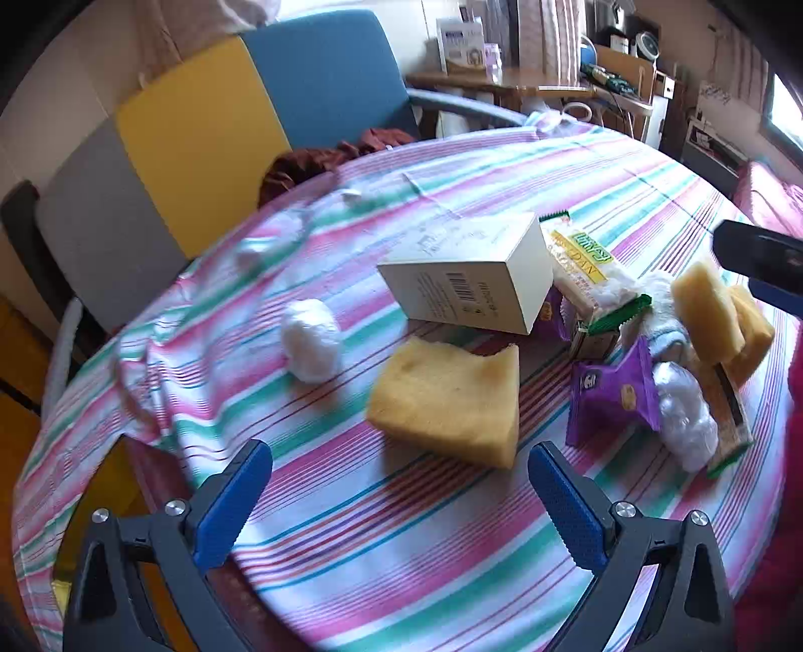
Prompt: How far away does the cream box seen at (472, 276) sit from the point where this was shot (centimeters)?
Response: 15.3 cm

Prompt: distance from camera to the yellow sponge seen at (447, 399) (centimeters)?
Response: 14.4 cm

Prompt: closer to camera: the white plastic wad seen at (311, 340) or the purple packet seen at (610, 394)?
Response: the purple packet

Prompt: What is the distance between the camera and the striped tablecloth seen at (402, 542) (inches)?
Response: 5.7 in

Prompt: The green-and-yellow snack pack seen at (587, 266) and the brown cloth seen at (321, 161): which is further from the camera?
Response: the brown cloth

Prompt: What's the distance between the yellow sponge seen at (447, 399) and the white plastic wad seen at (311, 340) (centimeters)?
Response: 9.5 cm

